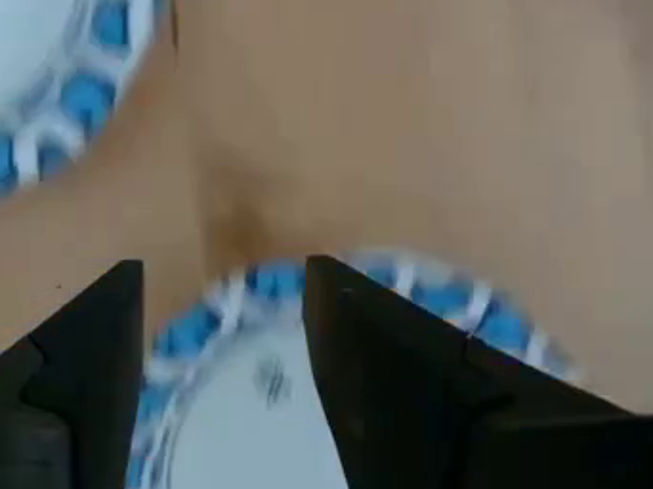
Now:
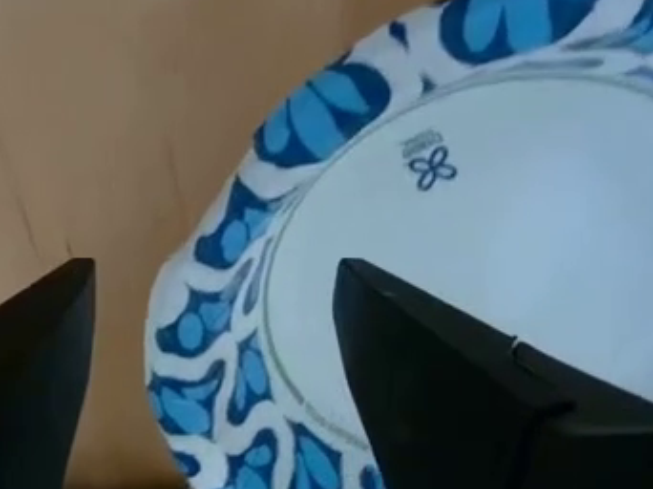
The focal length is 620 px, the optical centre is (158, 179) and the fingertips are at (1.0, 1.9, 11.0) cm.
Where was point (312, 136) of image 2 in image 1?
[183, 346]
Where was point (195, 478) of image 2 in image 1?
out of view
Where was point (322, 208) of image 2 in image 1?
[200, 416]
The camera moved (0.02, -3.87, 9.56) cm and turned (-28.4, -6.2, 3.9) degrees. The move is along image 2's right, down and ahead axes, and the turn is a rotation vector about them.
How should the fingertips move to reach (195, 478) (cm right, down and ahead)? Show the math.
Match in image 1: out of view, so can't triangulate
Estimated depth ≈ 15.8 cm
Right of the camera = (x - centre x) · depth / focal length = (195 - 158) · 15.8 / 620 = 0.9 cm
Down from the camera = (y - centre y) · depth / focal length = (478 - 179) · 15.8 / 620 = 7.6 cm
From the fingertips = (right, down, depth) - fingertips = (0.9, 7.6, 15.8) - (1.0, 1.9, 11.0) = (-0.1, 5.7, 4.8) cm
If I closed now, would that point be between the fingertips? no
